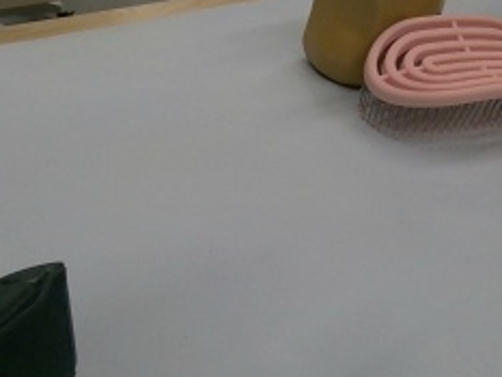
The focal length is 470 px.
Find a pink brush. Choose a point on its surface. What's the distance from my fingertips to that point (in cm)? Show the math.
Where the fingertips would meet: at (290, 281), depth ≈ 11.4 cm
Pink brush: at (459, 76), depth ≈ 24.2 cm
Ahead = object depth - fingertip depth = 24.2 - 11.4 = 12.8 cm
Right of the fingertips ≈ 9.9 cm
Down from the fingertips ≈ -9.8 cm
Distance = sqrt(ahead^2 + right^2 + down^2) = sqrt(12.8^2 + 9.9^2 + (-9.8)^2) = 18.9 cm
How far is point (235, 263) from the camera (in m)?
0.183
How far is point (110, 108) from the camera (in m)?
0.264
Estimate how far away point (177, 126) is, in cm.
25.4
